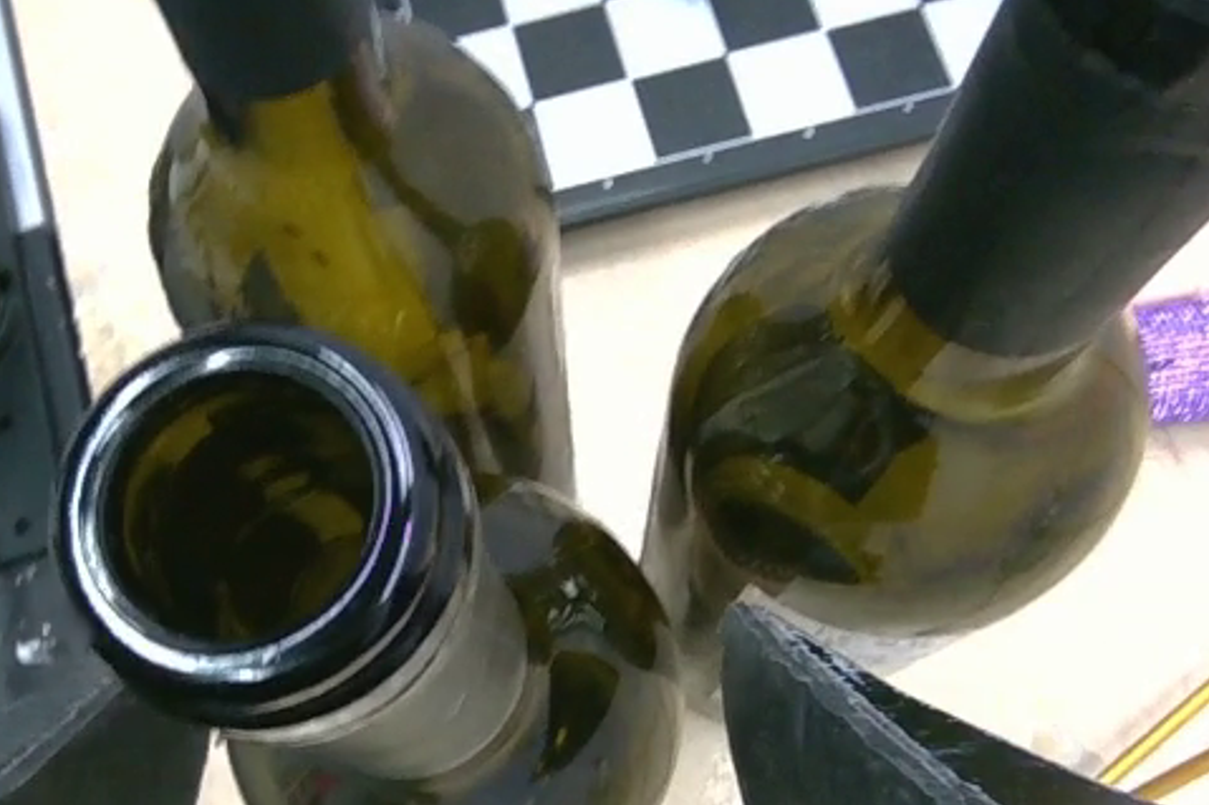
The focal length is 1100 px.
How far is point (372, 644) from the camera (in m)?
0.070
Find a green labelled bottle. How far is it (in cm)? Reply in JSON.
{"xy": [352, 205], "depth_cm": 16.6}
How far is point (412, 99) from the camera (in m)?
0.167
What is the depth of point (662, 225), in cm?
39.5
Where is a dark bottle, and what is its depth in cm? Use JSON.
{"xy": [367, 609], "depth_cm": 6.9}
